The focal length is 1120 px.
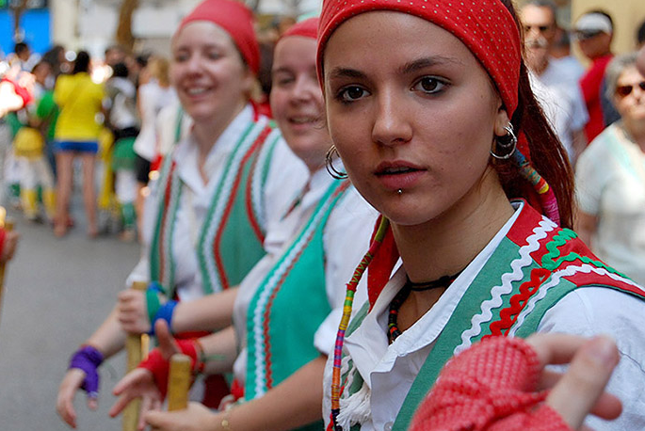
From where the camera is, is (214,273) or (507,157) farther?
(214,273)

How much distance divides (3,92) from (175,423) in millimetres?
2978

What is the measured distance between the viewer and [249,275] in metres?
2.98

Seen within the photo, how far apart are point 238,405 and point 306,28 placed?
1.09 metres

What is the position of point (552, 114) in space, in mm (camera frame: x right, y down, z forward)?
(449, -198, 2183)

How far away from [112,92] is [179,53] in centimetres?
925

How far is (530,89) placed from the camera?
1.83m

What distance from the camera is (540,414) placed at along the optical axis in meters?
1.00

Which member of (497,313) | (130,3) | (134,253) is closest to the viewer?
(497,313)

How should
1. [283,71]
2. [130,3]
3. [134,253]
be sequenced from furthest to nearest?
[130,3], [134,253], [283,71]

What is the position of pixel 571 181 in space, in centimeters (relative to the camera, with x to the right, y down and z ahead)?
(42, -6, 188)

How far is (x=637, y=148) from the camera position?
4.87 m

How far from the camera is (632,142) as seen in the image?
16.0 feet

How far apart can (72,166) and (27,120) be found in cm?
119

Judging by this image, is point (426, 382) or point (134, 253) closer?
point (426, 382)

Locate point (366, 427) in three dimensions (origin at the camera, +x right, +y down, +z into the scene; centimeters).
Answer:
(7, 32, 172)

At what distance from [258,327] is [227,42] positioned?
4.71ft

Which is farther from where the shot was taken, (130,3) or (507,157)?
(130,3)

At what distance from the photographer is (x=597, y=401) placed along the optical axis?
101 cm

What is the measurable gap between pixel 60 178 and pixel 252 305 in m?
10.9

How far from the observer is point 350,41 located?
1686mm

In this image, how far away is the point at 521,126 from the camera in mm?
1808

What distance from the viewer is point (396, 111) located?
1.65 metres
